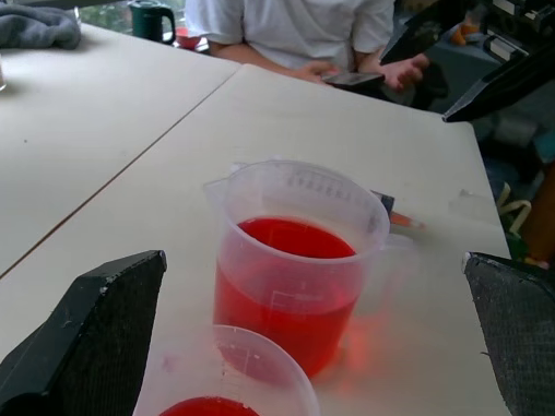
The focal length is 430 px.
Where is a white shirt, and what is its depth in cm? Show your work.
Position in the image: (300, 16)
Endpoints: (187, 20), (391, 20)
Apparent size = 391 − 187 = 204 px
True size ≈ 45.6 cm
Depth = focal length × true size ÷ apparent size = 430 × 45.6 ÷ 204 = 96.1 cm
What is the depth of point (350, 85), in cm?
75.7
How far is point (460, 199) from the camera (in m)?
0.47
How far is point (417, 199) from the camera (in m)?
0.46
